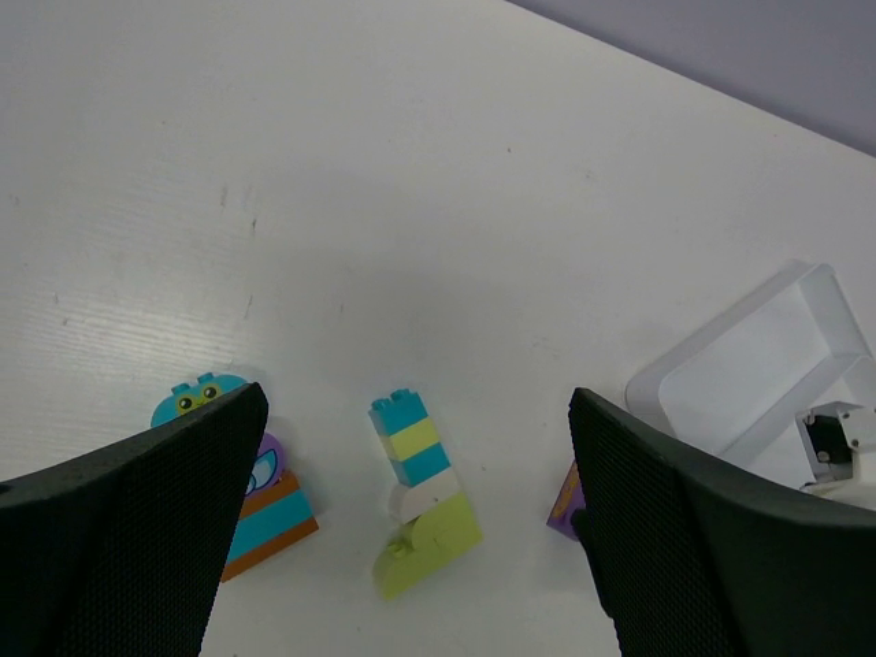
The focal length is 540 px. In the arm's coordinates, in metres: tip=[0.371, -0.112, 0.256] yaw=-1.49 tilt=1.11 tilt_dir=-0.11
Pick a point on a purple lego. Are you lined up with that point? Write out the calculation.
Purple lego: at (570, 500)
Where the gripper would land if it went straight down: (306, 418)
Error right in the image ≈ 0.206 m
Error up in the image ≈ -0.060 m
Image right, in the arm's axes = (cos(yaw), sin(yaw)) = (cos(-1.49), sin(-1.49)) = (0.081, -0.997)
Image up, in the arm's axes = (-sin(yaw), cos(yaw)) = (0.997, 0.081)
Move = error right × image right + error up × image up = 0.206 × (0.081, -0.997) + (-0.060) × (0.997, 0.081) = (-0.043, -0.210) m
Goal = tip + move = (0.371, -0.112) + (-0.043, -0.210) = (0.328, -0.322) m
Distance to move = √((-0.043)² + (-0.210)²) = 0.214 m
Lined up (within 0.02 m)? 0.214 ≥ 0.02, so no
